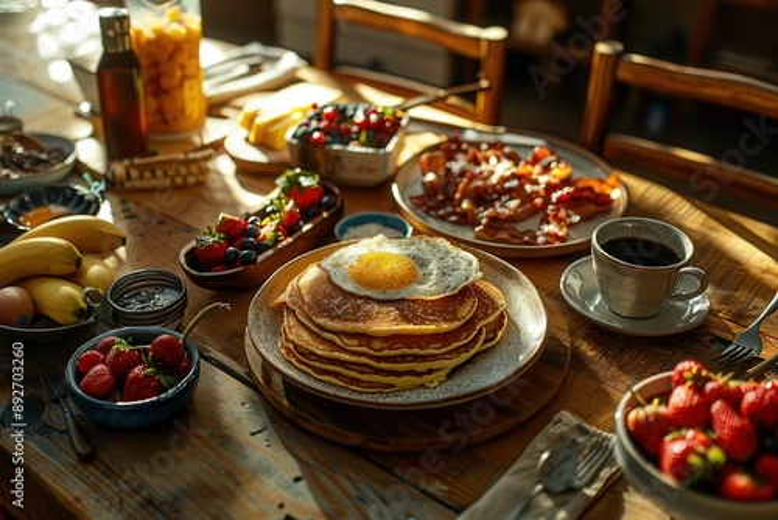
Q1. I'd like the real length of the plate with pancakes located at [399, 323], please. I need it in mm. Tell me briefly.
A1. Looks like 263 mm.

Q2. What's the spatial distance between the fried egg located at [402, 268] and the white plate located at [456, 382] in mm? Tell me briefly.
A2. Best guess: 126 mm.

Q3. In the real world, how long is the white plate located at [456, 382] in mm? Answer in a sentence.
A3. It's about 262 mm long.

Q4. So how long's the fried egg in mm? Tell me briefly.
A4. 144 mm, roughly.

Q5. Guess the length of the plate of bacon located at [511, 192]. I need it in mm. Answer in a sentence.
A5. I make the plate of bacon located at [511, 192] about 262 mm.

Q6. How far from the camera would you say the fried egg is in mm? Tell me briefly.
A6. Roughly 1126 mm from the viewpoint.

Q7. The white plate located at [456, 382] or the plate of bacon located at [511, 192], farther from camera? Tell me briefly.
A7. The plate of bacon, by depth.

